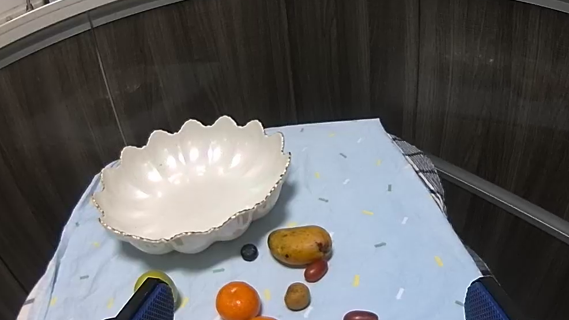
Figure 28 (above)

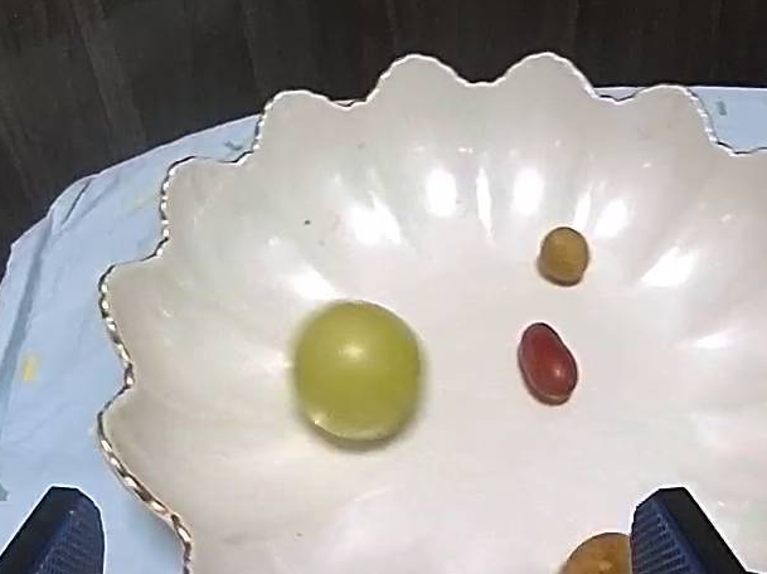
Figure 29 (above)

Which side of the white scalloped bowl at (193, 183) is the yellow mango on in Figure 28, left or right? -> right
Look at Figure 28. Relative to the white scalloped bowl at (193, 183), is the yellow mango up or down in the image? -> down
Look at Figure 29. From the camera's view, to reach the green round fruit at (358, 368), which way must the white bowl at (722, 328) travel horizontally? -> left
